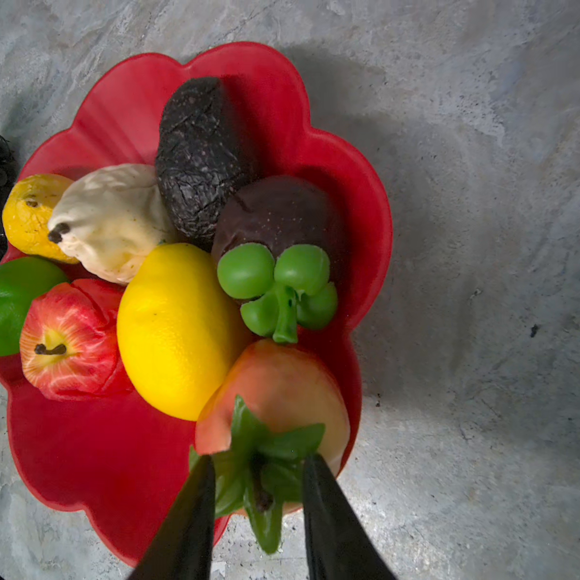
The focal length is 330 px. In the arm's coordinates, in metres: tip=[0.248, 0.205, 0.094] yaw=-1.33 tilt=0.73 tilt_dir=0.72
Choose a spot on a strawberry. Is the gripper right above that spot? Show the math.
Strawberry: at (278, 386)
Where the gripper would land: (254, 472)
Gap right in the picture ≈ 0.005 m
Gap up in the picture ≈ 0.023 m
Picture right, in the arm's axes = (cos(yaw), sin(yaw)) = (cos(-1.33), sin(-1.33)) = (0.238, -0.971)
Picture up, in the arm's axes = (-sin(yaw), cos(yaw)) = (0.971, 0.238)
Move = gap right * picture right + gap up * picture up = 0.005 * (0.238, -0.971) + 0.023 * (0.971, 0.238) = (0.024, 0.001) m
Target = tip + move = (0.248, 0.205) + (0.024, 0.001) = (0.272, 0.206) m
Length of the move = sqrt(0.024^2 + 0.001^2) = 0.024 m
Lined up (within 0.02 m)? 0.024 >= 0.02, so no
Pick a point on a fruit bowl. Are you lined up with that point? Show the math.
Fruit bowl: at (91, 453)
Where the gripper would land: (254, 472)
Gap right in the picture ≈ -0.131 m
Gap up in the picture ≈ -0.026 m (as if seen from straight overhead; perspective puts the point's pixel above the landing spot)
Picture right, in the arm's axes = (cos(yaw), sin(yaw)) = (cos(-1.33), sin(-1.33)) = (0.238, -0.971)
Picture up, in the arm's axes = (-sin(yaw), cos(yaw)) = (0.971, 0.238)
Move = gap right * picture right + gap up * picture up = -0.131 * (0.238, -0.971) + (-0.026) * (0.971, 0.238) = (-0.056, 0.121) m
Target = tip + move = (0.248, 0.205) + (-0.056, 0.121) = (0.192, 0.326) m
Length of the move = sqrt((-0.056)^2 + 0.121^2) = 0.133 m
Lined up (within 0.02 m)? 0.133 >= 0.02, so no
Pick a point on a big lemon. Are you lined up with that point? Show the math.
Big lemon: at (177, 332)
Where the gripper would land: (254, 472)
Gap right in the picture ≈ -0.052 m
Gap up in the picture ≈ 0.040 m
Picture right, in the arm's axes = (cos(yaw), sin(yaw)) = (cos(-1.33), sin(-1.33)) = (0.238, -0.971)
Picture up, in the arm's axes = (-sin(yaw), cos(yaw)) = (0.971, 0.238)
Move = gap right * picture right + gap up * picture up = -0.052 * (0.238, -0.971) + 0.040 * (0.971, 0.238) = (0.026, 0.060) m
Target = tip + move = (0.248, 0.205) + (0.026, 0.060) = (0.274, 0.265) m
Length of the move = sqrt(0.026^2 + 0.060^2) = 0.065 m
Lined up (within 0.02 m)? 0.065 >= 0.02, so no
